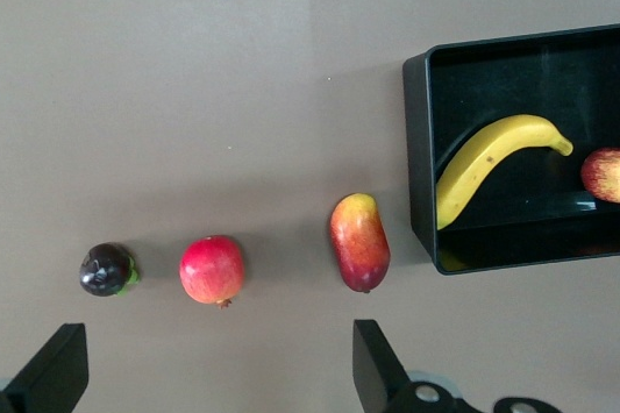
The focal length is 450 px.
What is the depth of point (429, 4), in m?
0.53
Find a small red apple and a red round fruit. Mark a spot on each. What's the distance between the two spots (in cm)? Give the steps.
Small red apple: pixel (600, 168), depth ≈ 52.4 cm
Red round fruit: pixel (213, 271), depth ≈ 51.7 cm
Gap across the image ≈ 46.9 cm
Depth gap = 52.4 - 51.7 = 0.7 cm
Distance = √(gap across the image² + depth gap²) = √(46.9² + 0.7²) = 46.9 cm
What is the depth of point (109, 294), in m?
0.55
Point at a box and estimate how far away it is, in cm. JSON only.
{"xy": [531, 214], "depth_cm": 57.5}
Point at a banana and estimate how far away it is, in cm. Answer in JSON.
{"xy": [507, 135], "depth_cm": 51.8}
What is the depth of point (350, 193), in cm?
56.8
